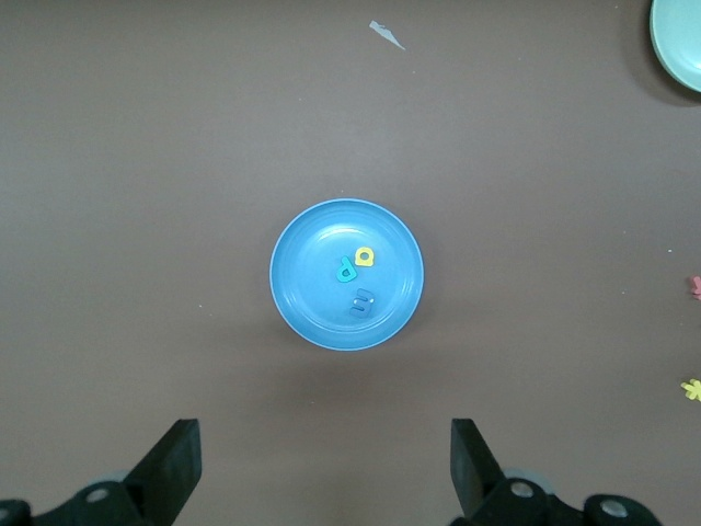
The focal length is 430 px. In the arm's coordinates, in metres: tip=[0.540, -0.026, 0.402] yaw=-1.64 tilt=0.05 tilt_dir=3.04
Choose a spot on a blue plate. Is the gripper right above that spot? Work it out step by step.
Blue plate: at (346, 265)
Where the gripper would land: (346, 272)
Offset right in the picture ≈ 0.000 m
Offset up in the picture ≈ 0.010 m
Picture right, in the arm's axes = (cos(yaw), sin(yaw)) = (cos(-1.64), sin(-1.64)) = (-0.069, -0.998)
Picture up, in the arm's axes = (-sin(yaw), cos(yaw)) = (0.998, -0.069)
Move = offset right × picture right + offset up × picture up = 0.000 × (-0.069, -0.998) + 0.010 × (0.998, -0.069) = (0.010, -0.001) m
Target = tip + move = (0.540, -0.026) + (0.010, -0.001) = (0.550, -0.027) m
Length of the move = √(0.010² + (-0.001)²) = 0.010 m
Lined up (within 0.02 m)? 0.010 < 0.02, so yes
